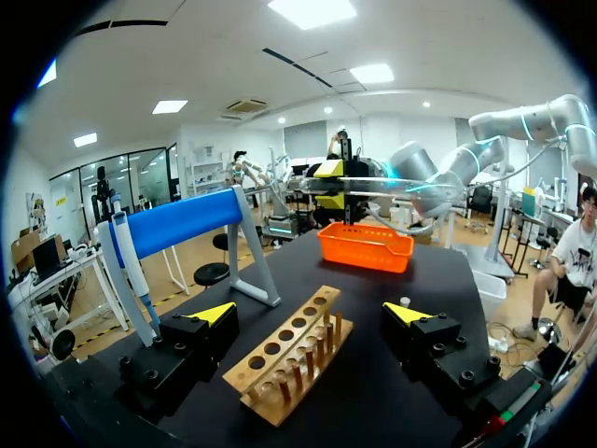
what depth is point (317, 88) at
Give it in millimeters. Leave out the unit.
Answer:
2967
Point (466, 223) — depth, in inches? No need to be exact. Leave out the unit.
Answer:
124
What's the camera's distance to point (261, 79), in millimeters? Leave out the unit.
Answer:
2393
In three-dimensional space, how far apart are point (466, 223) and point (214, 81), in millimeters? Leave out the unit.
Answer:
5263
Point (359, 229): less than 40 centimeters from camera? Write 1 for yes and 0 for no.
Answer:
0
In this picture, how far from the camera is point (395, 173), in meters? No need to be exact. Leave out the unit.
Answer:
0.41
